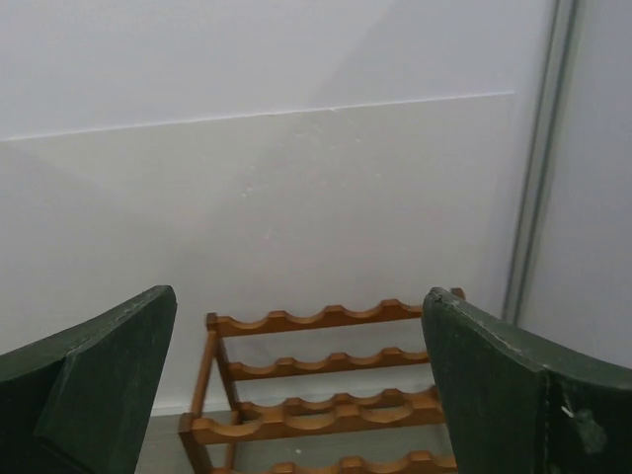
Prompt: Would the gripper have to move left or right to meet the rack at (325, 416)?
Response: Right

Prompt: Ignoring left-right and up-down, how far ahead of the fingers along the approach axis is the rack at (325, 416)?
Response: 9.6 centimetres

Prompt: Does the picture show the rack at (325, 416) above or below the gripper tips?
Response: Below

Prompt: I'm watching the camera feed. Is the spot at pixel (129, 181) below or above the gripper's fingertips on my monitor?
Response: Above

